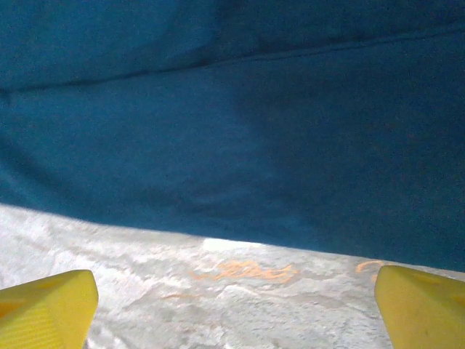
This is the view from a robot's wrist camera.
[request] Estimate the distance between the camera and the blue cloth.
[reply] ~5.3 in
